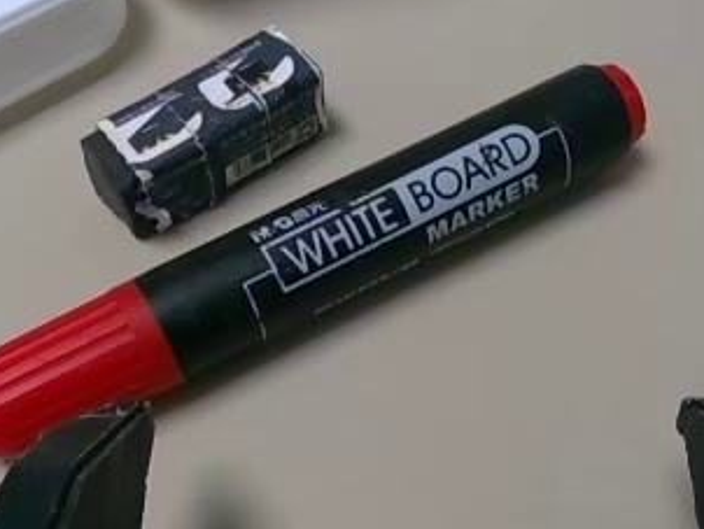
If I'm looking through this camera, how far away is the block seen at x=206, y=133? Answer in mm. Roughly is fine. Answer in JSON. Answer: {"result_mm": 158}
Along the viewing direction, how far away is the marker seen at x=360, y=243? Answer in mm. Roughly is fine. Answer in JSON. Answer: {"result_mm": 145}
From where this photo was taken, how far away is the surface at x=455, y=47? Answer in mm. Roughly is fine. Answer in JSON. Answer: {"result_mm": 192}
What's the range from the camera to the surface at x=94, y=278? Answer in mm. Roughly is fine. Answer in JSON. Answer: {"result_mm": 160}
Looking at this photo, what's the depth of the surface at x=483, y=336? Answer in mm. Roughly is fine. Answer in JSON. Answer: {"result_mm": 154}
Is the surface at x=89, y=483 in excess of 40 millimeters from the lens? Answer in JSON. Answer: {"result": true}
